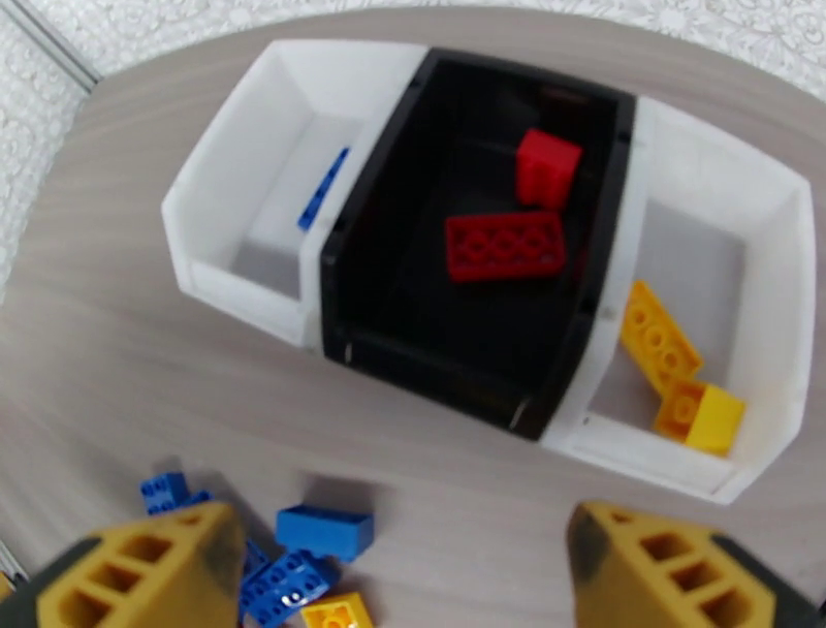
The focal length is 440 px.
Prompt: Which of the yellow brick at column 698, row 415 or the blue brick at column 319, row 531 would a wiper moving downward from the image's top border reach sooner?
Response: the yellow brick

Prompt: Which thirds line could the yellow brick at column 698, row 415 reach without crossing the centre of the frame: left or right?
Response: right

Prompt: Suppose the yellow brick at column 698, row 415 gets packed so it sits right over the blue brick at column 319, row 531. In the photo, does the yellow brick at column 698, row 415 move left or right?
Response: left

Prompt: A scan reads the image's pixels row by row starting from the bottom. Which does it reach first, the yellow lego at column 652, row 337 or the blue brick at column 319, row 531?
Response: the blue brick

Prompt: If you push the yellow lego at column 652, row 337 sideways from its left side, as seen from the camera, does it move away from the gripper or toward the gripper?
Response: away from the gripper

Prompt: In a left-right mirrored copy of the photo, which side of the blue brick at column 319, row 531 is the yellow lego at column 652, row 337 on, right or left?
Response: left

